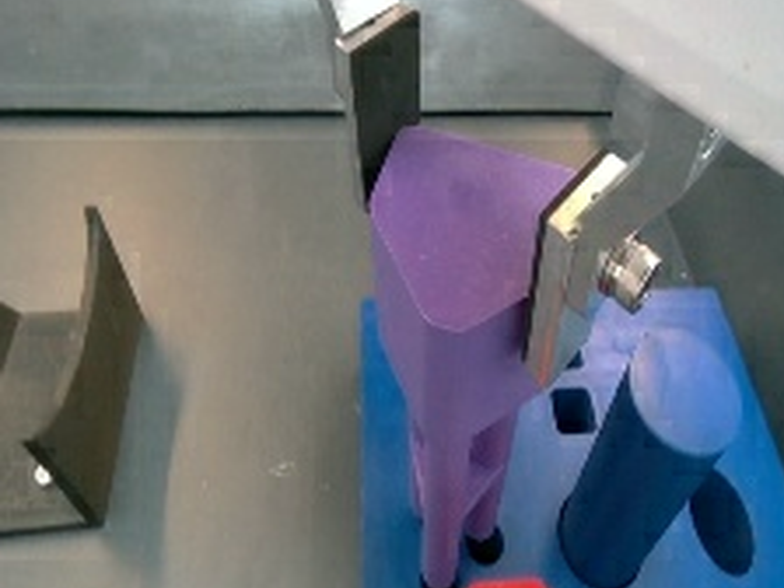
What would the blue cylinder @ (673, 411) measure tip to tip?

I'd say 4.0 in.

